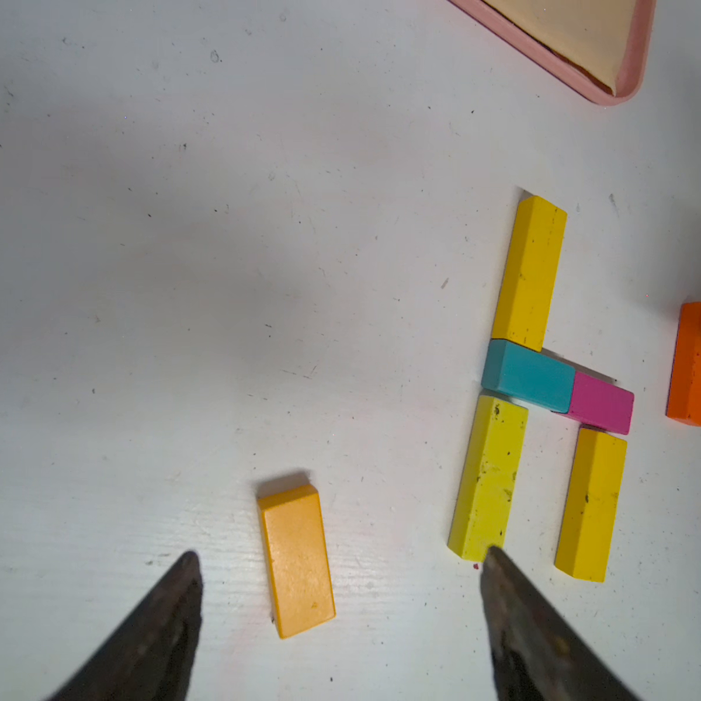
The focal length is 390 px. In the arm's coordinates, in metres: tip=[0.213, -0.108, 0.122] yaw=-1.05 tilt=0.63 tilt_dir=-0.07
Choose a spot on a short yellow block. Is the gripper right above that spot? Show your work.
Short yellow block: at (599, 456)
Going straight down, the gripper lands at: (256, 461)
Offset right in the picture ≈ 0.222 m
Offset up in the picture ≈ -0.013 m
Picture right, in the arm's axes = (cos(yaw), sin(yaw)) = (cos(-1.05), sin(-1.05)) = (0.498, -0.867)
Picture up, in the arm's axes = (-sin(yaw), cos(yaw)) = (0.867, 0.498)
Move = offset right * picture right + offset up * picture up = 0.222 * (0.498, -0.867) + (-0.013) * (0.867, 0.498) = (0.099, -0.199) m
Target = tip + move = (0.213, -0.108) + (0.099, -0.199) = (0.312, -0.307) m
Length of the move = sqrt(0.099^2 + (-0.199)^2) = 0.222 m
Lined up (within 0.02 m)? 0.222 >= 0.02, so no
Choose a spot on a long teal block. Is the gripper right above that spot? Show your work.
Long teal block: at (524, 375)
Going straight down, the gripper lands at: (256, 461)
Offset right in the picture ≈ 0.158 m
Offset up in the picture ≈ 0.038 m
Picture right, in the arm's axes = (cos(yaw), sin(yaw)) = (cos(-1.05), sin(-1.05)) = (0.498, -0.867)
Picture up, in the arm's axes = (-sin(yaw), cos(yaw)) = (0.867, 0.498)
Move = offset right * picture right + offset up * picture up = 0.158 * (0.498, -0.867) + 0.038 * (0.867, 0.498) = (0.112, -0.118) m
Target = tip + move = (0.213, -0.108) + (0.112, -0.118) = (0.325, -0.226) m
Length of the move = sqrt(0.112^2 + (-0.118)^2) = 0.163 m
Lined up (within 0.02 m)? 0.163 >= 0.02, so no
